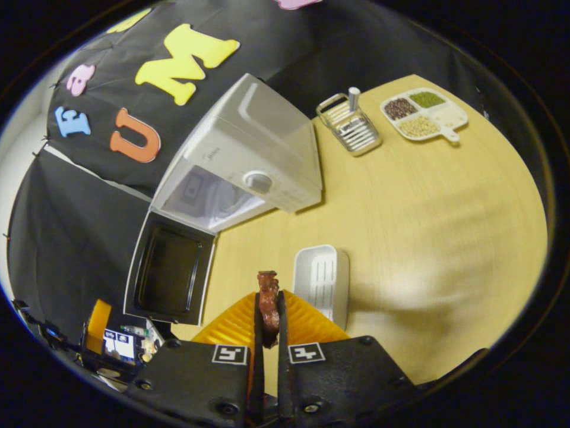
Estimate the real-world distance between the white rectangular dish seen at (323, 279) and the microwave seen at (243, 172). I need it in cm. Roughly is fine. Digits only.
22
Give the depth of point (110, 271) relative to the camera. I need it in cm. Roughly is fine. Digits only.
78
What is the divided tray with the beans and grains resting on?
The divided tray is on the light wooden table.
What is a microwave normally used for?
Heating or cooking food
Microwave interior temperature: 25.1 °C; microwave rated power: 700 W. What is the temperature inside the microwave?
The temperature inside the microwave is 25.1 °C.
Tell me if point (241, 157) is beyond 60cm from the camera. Yes or no?
No
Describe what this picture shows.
A gripper holds a small reddish-brown object over a wooden table with an open microwave, a white dish, a metal rack and a divided tray, in front of a black backdrop with colourful letters.
So which is further, the white rectangular dish seen at (323, 279) or point (173, 213)?
point (173, 213)
